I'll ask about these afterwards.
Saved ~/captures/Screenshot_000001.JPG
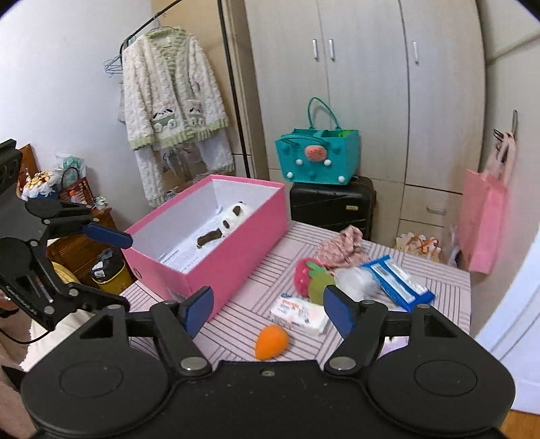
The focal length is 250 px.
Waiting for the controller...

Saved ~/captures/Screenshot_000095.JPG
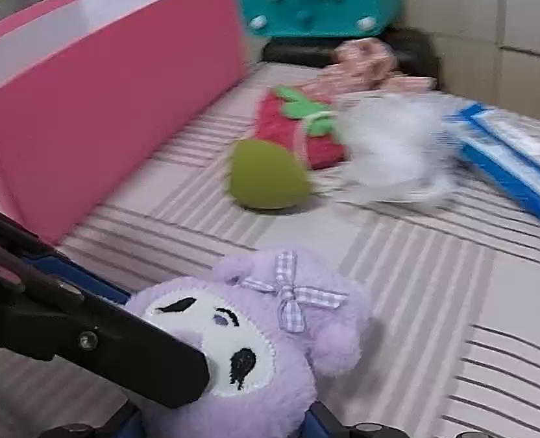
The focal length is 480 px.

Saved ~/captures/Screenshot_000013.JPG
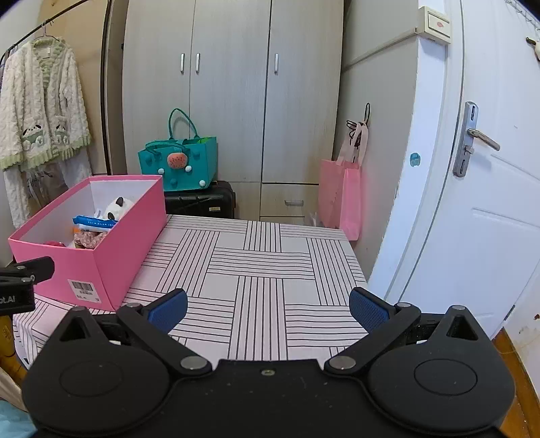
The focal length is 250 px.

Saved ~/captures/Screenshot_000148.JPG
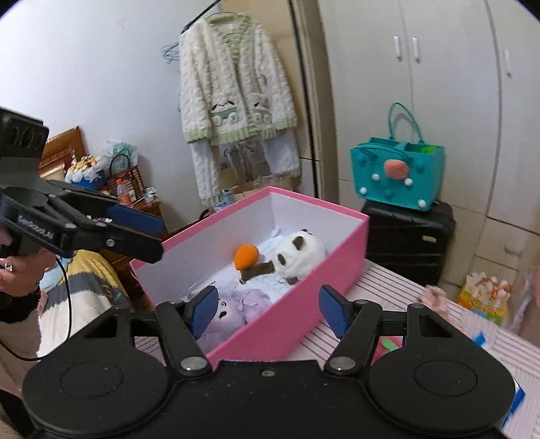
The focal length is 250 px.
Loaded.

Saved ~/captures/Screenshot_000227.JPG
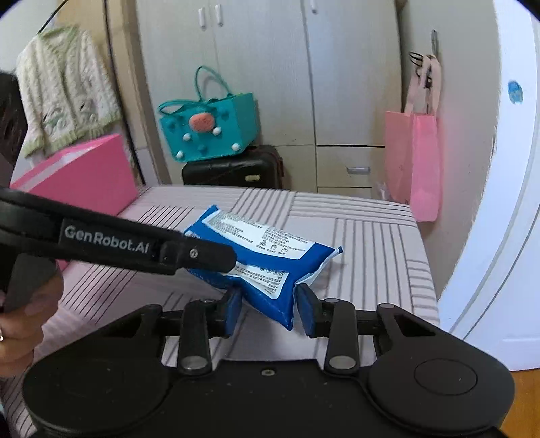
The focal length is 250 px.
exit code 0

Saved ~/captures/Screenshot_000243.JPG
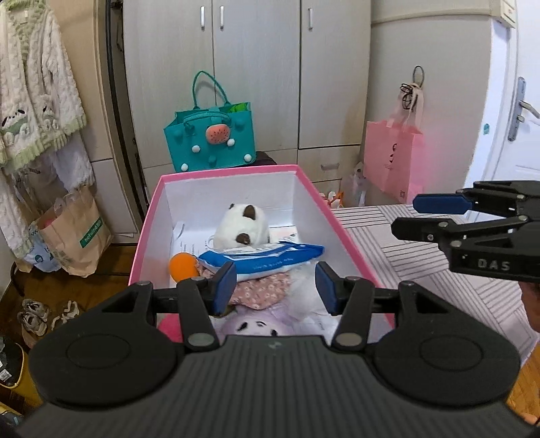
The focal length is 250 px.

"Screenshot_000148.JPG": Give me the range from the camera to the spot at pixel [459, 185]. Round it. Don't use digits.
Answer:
Seventy-three centimetres.
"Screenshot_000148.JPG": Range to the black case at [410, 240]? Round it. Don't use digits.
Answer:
Seventy-seven centimetres.
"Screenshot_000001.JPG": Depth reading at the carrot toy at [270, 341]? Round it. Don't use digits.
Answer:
Thirty centimetres.
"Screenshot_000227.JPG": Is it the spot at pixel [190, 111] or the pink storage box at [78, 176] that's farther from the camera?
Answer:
The spot at pixel [190, 111].
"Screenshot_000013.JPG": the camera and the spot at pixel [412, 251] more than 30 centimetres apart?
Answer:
Yes.
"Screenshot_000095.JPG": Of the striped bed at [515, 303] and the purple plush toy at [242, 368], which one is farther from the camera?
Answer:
The striped bed.
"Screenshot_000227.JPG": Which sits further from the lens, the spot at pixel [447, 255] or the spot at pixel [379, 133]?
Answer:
The spot at pixel [379, 133].
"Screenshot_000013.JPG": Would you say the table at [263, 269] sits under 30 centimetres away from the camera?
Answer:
No.
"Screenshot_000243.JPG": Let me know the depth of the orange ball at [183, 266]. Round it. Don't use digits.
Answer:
Twenty-nine centimetres.
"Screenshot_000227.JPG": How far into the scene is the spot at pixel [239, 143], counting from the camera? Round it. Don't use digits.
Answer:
Eighty-one centimetres.
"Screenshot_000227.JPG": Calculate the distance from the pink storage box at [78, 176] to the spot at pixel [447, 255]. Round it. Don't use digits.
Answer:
Sixty-seven centimetres.
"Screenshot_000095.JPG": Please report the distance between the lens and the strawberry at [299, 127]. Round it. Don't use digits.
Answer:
Thirty centimetres.
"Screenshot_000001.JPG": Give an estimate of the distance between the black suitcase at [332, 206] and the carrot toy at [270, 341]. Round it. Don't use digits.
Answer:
Seventy-eight centimetres.
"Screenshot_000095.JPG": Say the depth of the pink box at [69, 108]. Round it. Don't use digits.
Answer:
Twenty-seven centimetres.
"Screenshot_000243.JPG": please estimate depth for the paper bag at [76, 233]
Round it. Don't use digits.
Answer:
Eighty-three centimetres.
